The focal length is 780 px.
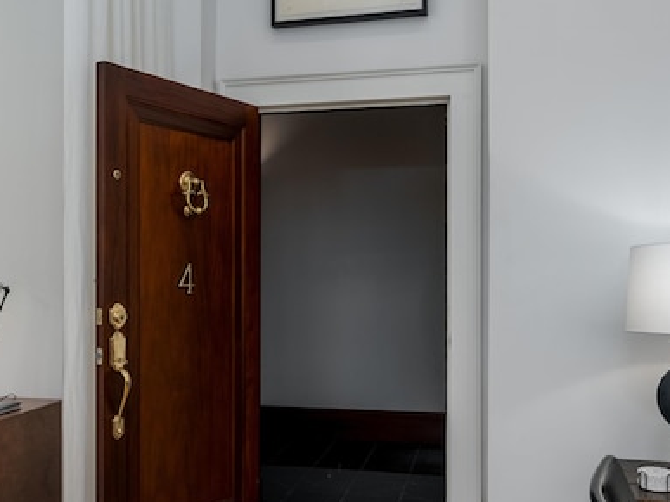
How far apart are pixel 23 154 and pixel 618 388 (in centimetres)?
274

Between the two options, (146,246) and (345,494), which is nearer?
(146,246)

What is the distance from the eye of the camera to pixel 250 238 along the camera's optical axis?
335 centimetres

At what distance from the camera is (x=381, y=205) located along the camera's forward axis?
18.2 ft

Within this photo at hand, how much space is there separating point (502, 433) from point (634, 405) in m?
0.49

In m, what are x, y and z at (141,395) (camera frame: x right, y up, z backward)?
(-0.70, -0.52, -2.74)

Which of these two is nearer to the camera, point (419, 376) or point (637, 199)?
point (637, 199)

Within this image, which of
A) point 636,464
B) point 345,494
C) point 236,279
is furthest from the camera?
point 345,494

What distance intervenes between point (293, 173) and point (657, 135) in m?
3.15

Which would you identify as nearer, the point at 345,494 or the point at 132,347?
the point at 132,347

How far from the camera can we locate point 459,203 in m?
3.24

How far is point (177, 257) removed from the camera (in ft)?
9.66

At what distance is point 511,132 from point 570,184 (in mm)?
299

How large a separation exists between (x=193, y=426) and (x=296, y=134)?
10.1 ft

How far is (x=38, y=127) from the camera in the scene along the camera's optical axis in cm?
353

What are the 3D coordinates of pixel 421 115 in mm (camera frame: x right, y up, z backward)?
(601, 944, -5489)

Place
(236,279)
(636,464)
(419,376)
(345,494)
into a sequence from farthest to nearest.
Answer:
(419,376)
(345,494)
(236,279)
(636,464)

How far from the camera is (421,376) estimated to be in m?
5.45

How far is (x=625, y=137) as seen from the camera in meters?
2.96

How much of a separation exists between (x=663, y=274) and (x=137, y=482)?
6.20 ft

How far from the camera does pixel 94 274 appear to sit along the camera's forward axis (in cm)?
262

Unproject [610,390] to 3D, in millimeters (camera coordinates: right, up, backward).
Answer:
(1027, -522, -2920)

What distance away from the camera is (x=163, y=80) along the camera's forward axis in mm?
2846
